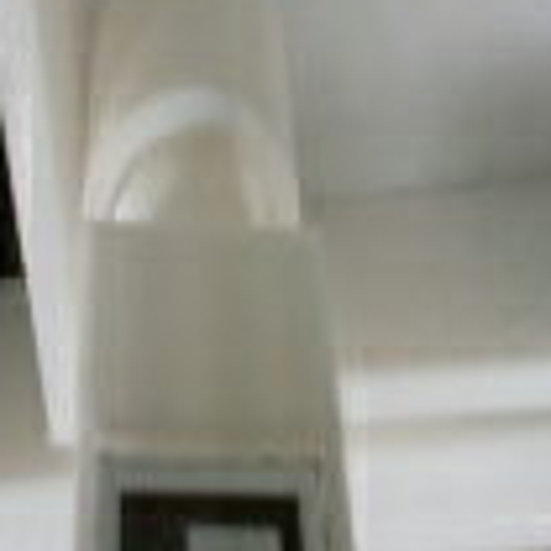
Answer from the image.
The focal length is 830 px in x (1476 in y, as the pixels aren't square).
- more remote of the point at (60, 39) and the point at (438, 537): the point at (438, 537)
- more remote of the point at (417, 28) and the point at (212, 532): the point at (417, 28)
- more remote of the point at (364, 212) and the point at (2, 34): the point at (364, 212)
- the point at (317, 34) depth value: 14.6 centimetres
- estimated 3D distance, the point at (60, 39) to the point at (417, 28): 6.1 centimetres
- spatial distance the point at (2, 34) to the point at (364, 212): 7.5 centimetres
- real distance the point at (212, 532) to the point at (317, 34): 7.9 centimetres
